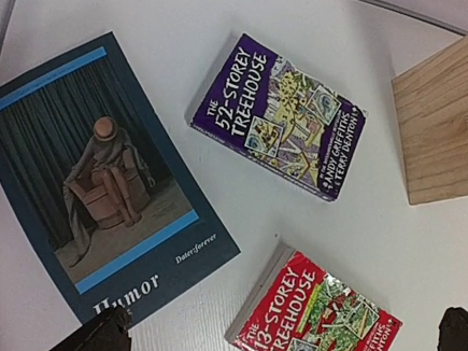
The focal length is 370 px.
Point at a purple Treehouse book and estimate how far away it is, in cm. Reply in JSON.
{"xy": [265, 109], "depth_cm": 43.1}
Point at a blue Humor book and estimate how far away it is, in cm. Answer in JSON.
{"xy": [123, 229], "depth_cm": 31.8}
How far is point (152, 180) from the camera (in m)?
0.340
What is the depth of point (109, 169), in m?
0.324
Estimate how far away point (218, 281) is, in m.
0.380
